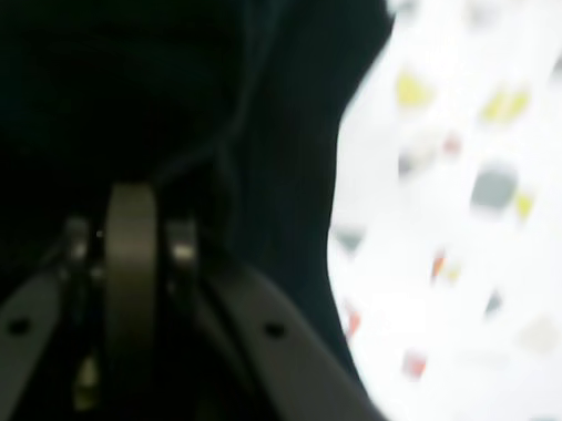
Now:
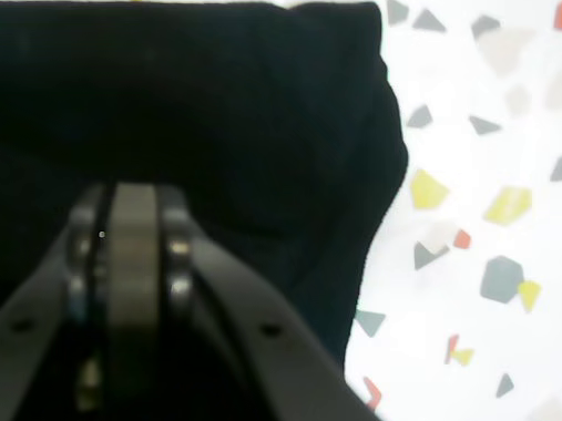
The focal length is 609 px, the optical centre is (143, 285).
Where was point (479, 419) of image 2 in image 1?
[466, 338]
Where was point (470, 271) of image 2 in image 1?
[460, 178]
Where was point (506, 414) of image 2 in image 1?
[494, 333]
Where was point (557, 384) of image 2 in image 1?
[549, 299]
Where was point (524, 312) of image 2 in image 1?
[518, 223]
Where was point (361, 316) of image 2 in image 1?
[338, 232]
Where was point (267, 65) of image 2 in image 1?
out of view
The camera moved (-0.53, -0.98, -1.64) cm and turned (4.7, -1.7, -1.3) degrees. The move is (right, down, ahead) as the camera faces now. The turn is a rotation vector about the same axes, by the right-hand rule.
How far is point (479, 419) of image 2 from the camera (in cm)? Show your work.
Match in image 1: (466, 338)
Lens distortion: small
Corrected for the turn = (466, 338) rotated by (-4.7, 1.7, 1.3) degrees = (491, 398)
Parallax in y = 398 - 419 = -21 px
Pixels from centre = 398 - 285 = 113 px
Depth = (focal length * move down - pixels from centre * move ahead) / parallax = (609 * (-0.98) - 113 * (-1.64)) / (-21) = (-596.82 - (-185.32)) / (-21) = -411.5 / (-21) = 19.6 cm
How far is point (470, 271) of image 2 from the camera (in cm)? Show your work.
Match in image 1: (460, 178)
Lens distortion: small
Corrected for the turn = (460, 178) rotated by (-4.7, 1.7, 1.3) degrees = (482, 235)
Parallax in y = 235 - 271 = -36 px
Pixels from centre = 235 - 285 = -50 px
Depth = (focal length * move down - pixels from centre * move ahead) / parallax = (609 * (-0.98) - (-50) * (-1.64)) / (-36) = (-596.82 - 82) / (-36) = -678.82 / (-36) = 18.9 cm
